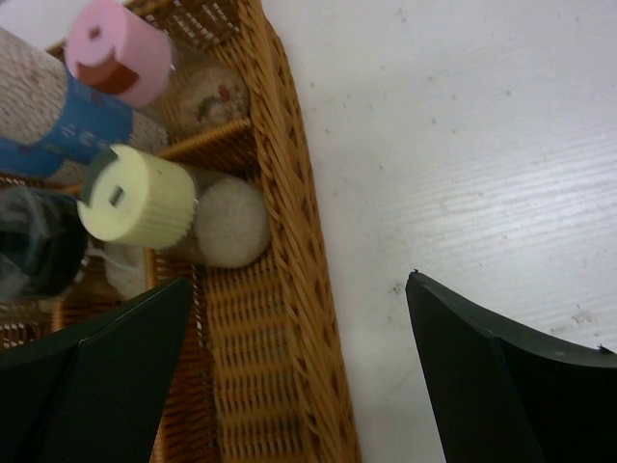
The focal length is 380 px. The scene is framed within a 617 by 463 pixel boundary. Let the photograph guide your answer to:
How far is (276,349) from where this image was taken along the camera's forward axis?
0.821 ft

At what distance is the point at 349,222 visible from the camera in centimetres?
25.3

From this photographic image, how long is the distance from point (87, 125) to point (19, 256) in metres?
0.10

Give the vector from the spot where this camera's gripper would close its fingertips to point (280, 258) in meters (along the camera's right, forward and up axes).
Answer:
(-0.011, 0.051, 0.007)

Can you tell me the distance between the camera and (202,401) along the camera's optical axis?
25.1 centimetres

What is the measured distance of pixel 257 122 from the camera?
219 millimetres

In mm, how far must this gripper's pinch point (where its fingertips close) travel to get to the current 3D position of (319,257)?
86

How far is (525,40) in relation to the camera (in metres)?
0.23

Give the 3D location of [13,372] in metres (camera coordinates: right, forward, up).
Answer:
(-0.049, 0.062, -0.023)

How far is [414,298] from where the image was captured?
140 mm

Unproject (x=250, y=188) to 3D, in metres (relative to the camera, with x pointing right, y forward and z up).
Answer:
(-0.040, 0.253, 0.031)

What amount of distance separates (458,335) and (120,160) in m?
0.16

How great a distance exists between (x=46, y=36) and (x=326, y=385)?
0.48m

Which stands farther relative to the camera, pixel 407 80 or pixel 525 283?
pixel 407 80

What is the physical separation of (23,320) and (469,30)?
0.36m

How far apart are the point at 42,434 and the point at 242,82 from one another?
260 millimetres

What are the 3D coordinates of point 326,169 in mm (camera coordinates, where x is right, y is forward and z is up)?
(11, 265, 46)

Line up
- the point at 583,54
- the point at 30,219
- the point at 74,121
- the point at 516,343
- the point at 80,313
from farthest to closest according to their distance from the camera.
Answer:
the point at 80,313
the point at 74,121
the point at 583,54
the point at 30,219
the point at 516,343

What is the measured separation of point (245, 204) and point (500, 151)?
0.16m

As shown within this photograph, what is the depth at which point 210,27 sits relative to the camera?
0.29 m

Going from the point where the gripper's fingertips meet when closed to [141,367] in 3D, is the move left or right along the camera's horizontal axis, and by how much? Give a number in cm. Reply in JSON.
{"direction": "left", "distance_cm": 4.3}

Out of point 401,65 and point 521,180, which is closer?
point 521,180

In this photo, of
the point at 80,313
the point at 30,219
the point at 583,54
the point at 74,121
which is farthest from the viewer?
the point at 80,313

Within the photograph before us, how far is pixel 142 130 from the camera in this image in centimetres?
28.3

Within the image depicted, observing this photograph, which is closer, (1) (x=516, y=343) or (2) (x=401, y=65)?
(1) (x=516, y=343)

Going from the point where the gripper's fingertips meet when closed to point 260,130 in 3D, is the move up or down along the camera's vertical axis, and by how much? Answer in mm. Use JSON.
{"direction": "up", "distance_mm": 79}

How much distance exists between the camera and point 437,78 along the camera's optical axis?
24.5 centimetres
